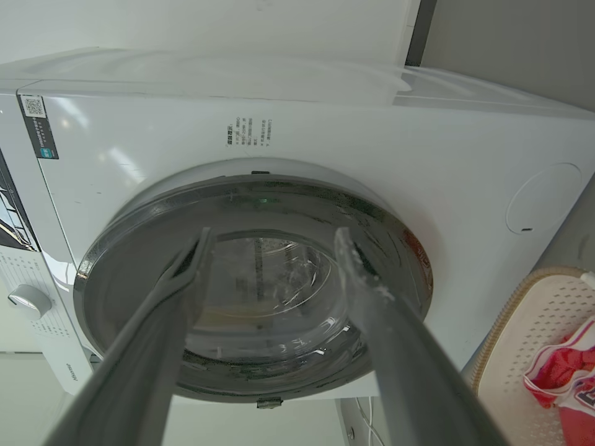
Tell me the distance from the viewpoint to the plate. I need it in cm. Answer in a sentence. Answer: I can't find the plate in this picture.
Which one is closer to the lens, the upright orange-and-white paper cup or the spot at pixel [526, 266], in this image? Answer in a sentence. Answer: This photo doesn't show any upright orange-and-white paper cup.
Is the spot at pixel [399, 269] less than 100 centimeters from the camera? (Y/N) Answer: Y
Which one's further back, the spot at pixel [29, 201] or the spot at pixel [309, 326]? Answer in a sentence. Answer: It's the spot at pixel [309, 326].
Point to the basket, then give the depth in cm. Answer: [532, 309], 43.2 centimeters
